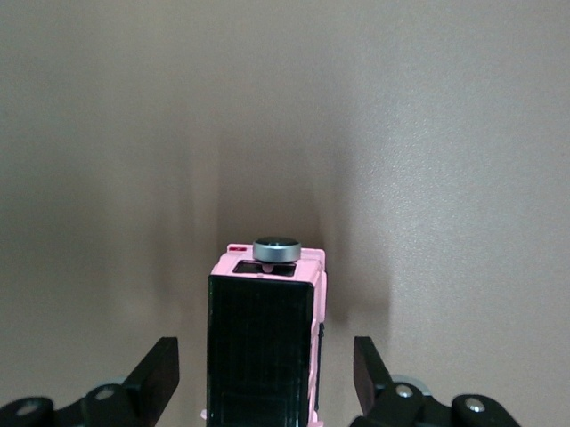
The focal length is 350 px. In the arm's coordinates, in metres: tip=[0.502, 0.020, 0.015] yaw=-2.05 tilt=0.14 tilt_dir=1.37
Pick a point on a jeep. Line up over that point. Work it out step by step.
Jeep: at (267, 347)
Where the gripper would land: (266, 347)
Offset right in the picture ~ 0.008 m
Offset up in the picture ~ 0.018 m
Picture right, in the arm's axes = (cos(yaw), sin(yaw)) = (cos(-2.05), sin(-2.05)) = (-0.461, -0.887)
Picture up, in the arm's axes = (-sin(yaw), cos(yaw)) = (0.887, -0.461)
Move = offset right * picture right + offset up * picture up = 0.008 * (-0.461, -0.887) + 0.018 * (0.887, -0.461) = (0.012, -0.015) m
Target = tip + move = (0.502, 0.020) + (0.012, -0.015) = (0.514, 0.005) m
Length of the move = sqrt(0.012**2 + (-0.015)**2) = 0.019 m
Lined up to begin with (within 0.02 m)? 0.019 < 0.02, so yes
